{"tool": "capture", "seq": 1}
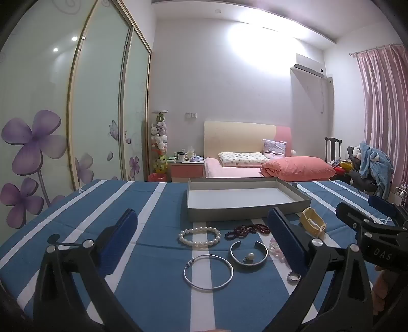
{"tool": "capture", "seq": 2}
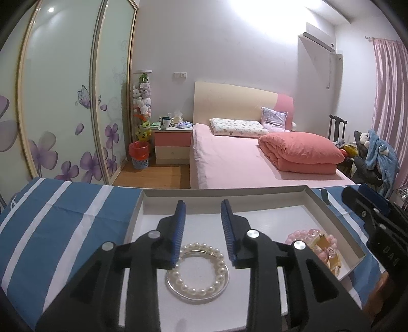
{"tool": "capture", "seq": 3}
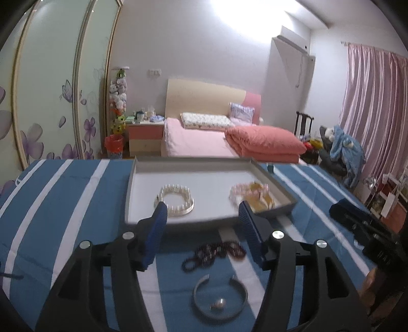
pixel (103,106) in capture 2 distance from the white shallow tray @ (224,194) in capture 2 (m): 1.48
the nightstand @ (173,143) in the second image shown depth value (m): 1.79
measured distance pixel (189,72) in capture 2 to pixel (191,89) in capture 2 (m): 0.23
